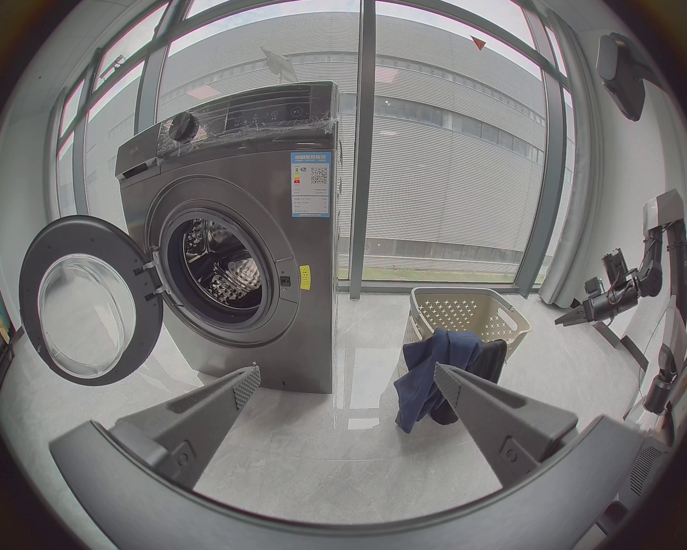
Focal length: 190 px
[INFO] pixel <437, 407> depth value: 0.446 meters
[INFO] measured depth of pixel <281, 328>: 0.445 meters
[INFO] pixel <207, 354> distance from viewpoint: 0.515 meters
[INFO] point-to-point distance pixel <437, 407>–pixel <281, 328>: 0.511 meters
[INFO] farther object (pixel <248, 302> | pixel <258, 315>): pixel <248, 302>
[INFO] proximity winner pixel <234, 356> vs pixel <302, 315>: pixel <302, 315>
